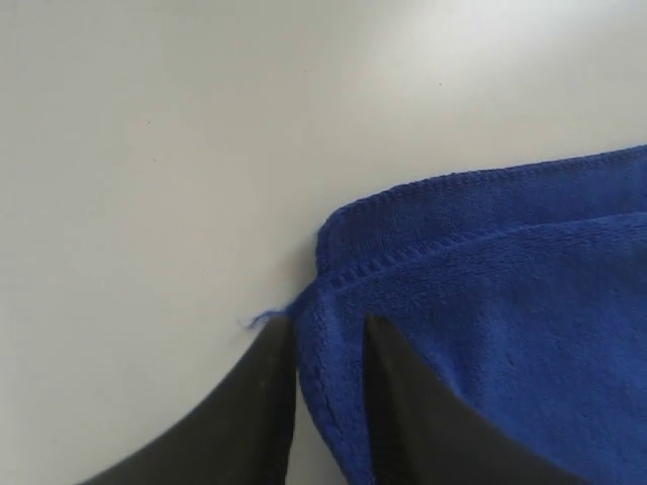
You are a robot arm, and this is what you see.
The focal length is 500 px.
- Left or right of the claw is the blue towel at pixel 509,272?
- I'm going with right.
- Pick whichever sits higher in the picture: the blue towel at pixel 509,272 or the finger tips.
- In the picture, the blue towel at pixel 509,272 appears higher than the finger tips.
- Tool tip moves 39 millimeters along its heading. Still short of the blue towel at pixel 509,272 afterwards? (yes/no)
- Yes.
